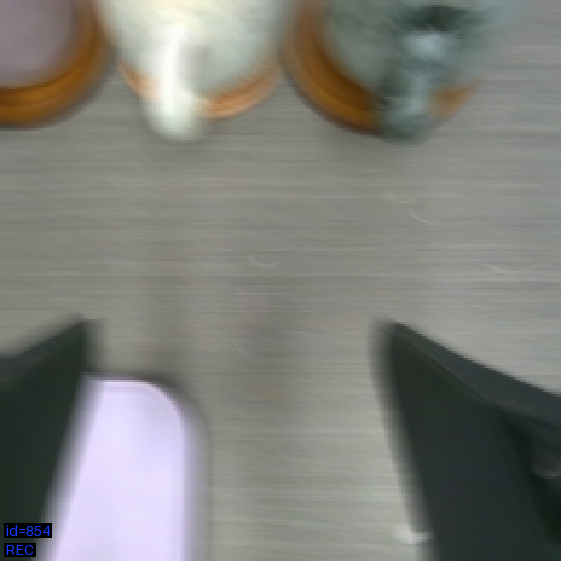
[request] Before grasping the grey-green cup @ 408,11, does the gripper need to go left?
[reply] No.
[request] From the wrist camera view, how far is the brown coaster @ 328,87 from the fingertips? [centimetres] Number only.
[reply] 18.9
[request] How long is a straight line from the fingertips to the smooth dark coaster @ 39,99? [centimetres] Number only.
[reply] 21.6
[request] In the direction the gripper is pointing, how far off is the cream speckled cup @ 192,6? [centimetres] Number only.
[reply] 13.6
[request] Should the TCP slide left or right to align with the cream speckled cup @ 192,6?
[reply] left
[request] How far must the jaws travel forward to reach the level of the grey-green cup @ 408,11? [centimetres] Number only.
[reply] 13.2
